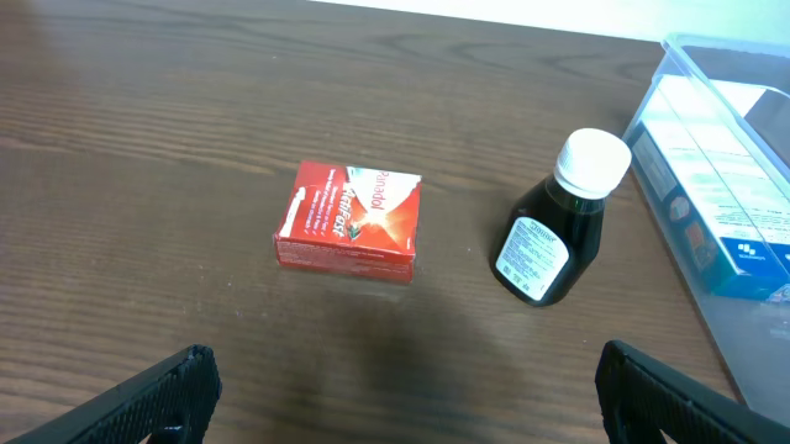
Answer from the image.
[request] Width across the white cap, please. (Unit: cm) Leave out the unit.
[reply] 3.0
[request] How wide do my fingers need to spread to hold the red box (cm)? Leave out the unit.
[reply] 8.0
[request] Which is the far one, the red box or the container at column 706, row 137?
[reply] container
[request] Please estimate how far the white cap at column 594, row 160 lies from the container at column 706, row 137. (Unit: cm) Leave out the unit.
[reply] 17.3
